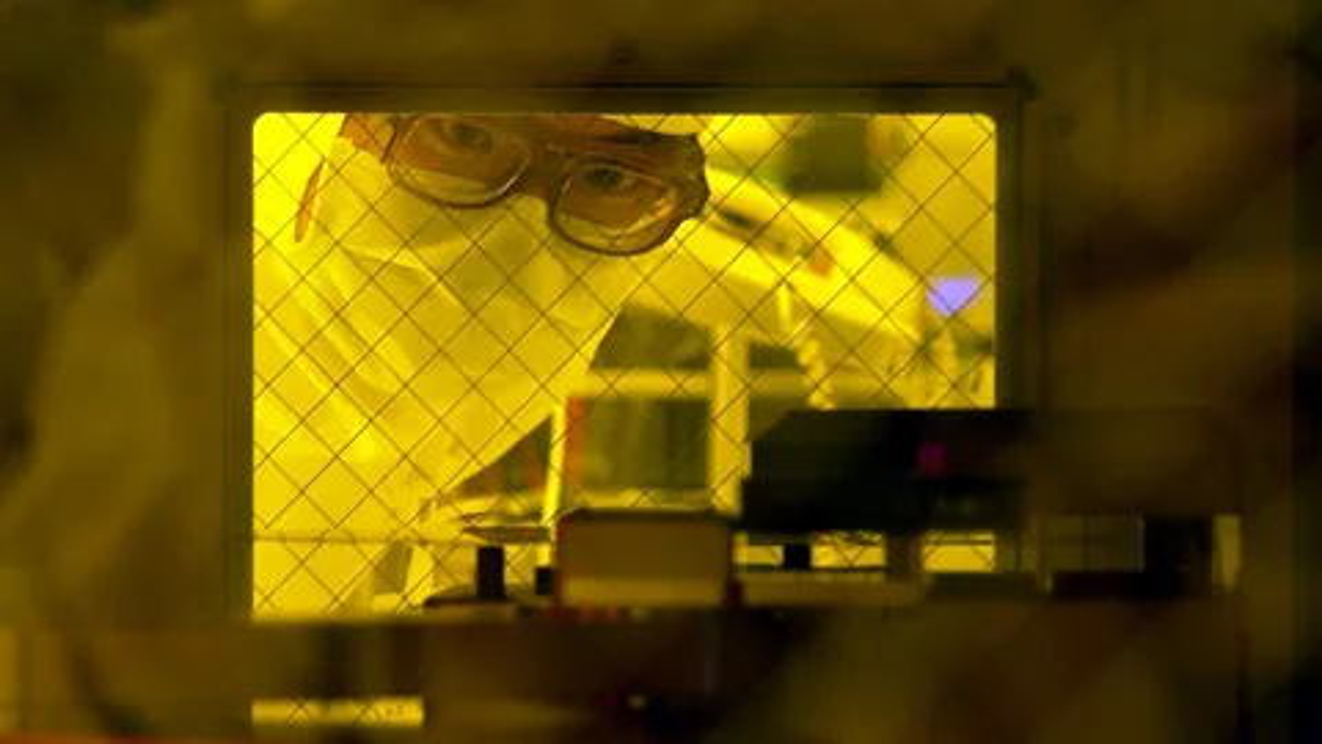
For the metal frame @ (629,100), the width is 26.4 cm.
